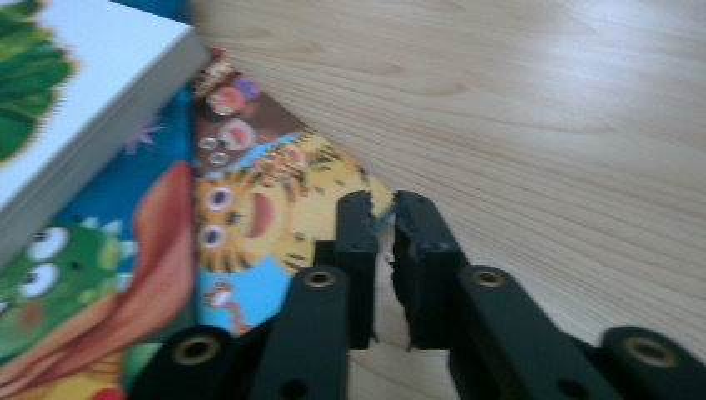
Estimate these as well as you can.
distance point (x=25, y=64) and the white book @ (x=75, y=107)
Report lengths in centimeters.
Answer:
4.5 cm
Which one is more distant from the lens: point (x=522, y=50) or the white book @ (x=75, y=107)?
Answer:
point (x=522, y=50)
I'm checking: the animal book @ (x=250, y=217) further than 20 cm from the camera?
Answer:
no
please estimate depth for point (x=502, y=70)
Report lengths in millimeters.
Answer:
177 mm
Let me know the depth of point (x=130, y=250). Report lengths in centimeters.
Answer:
11.7 cm
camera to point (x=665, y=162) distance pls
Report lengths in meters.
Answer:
0.143 m
